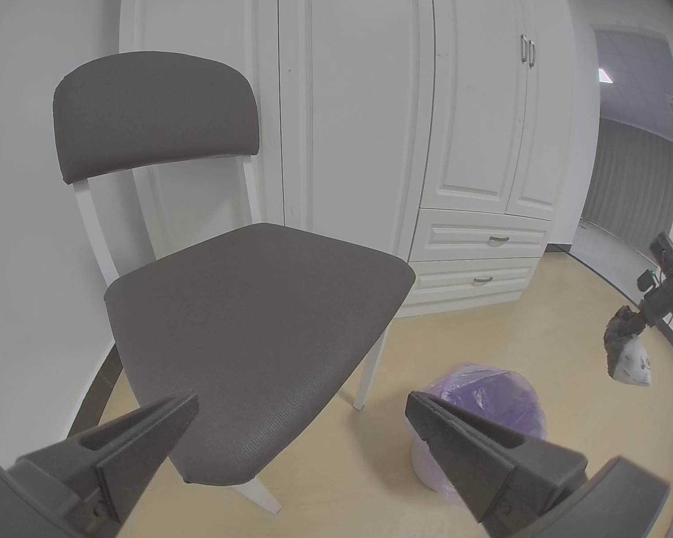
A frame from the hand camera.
Between the surface at (345,490) and the surface at (159,450), the lens is nearest to the surface at (159,450).
Out of the surface at (188,128) and the surface at (433,297), closest to the camera is the surface at (188,128).
Of the surface at (102,216) and the surface at (286,326), the one in front from the camera's view is the surface at (286,326).
Looking through the camera, the surface at (485,128) is about 59.6 centimetres away.
In the real scene, the surface at (102,216) and the surface at (286,326) are separated by 79.9 centimetres, point to point.
A string stretched from the surface at (485,128) to the surface at (345,490) would measure 104.1 centimetres.
A string stretched from the surface at (433,297) to the surface at (188,128) would measure 93.2 centimetres.
